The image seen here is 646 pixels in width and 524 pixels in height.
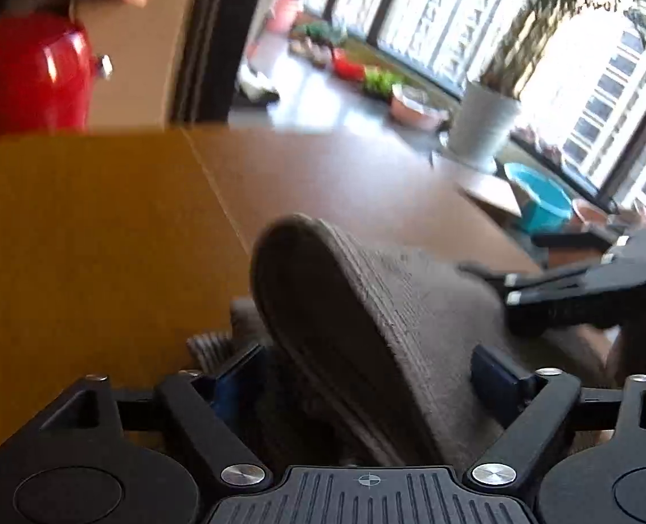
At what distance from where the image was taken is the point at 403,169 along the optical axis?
44.7 cm

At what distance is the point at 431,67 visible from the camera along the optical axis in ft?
8.309

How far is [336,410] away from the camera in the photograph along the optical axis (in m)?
0.128

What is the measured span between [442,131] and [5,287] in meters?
2.311

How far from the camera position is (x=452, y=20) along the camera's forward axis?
2300 mm

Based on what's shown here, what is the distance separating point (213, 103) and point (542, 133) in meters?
1.611

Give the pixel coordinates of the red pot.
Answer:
(16, 74)

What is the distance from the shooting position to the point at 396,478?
6.1 cm

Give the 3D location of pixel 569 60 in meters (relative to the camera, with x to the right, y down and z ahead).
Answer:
(1.184, -0.994, 1.664)

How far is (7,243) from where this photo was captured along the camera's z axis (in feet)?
0.695

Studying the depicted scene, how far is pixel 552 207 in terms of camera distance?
1.546 metres

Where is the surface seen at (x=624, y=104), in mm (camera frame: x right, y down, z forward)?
(1385, -732, 1521)

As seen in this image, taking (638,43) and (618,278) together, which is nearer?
(618,278)

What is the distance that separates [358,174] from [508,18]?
7.513 ft

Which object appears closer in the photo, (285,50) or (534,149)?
(534,149)

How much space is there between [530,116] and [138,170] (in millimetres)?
2156

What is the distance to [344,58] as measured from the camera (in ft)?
8.604
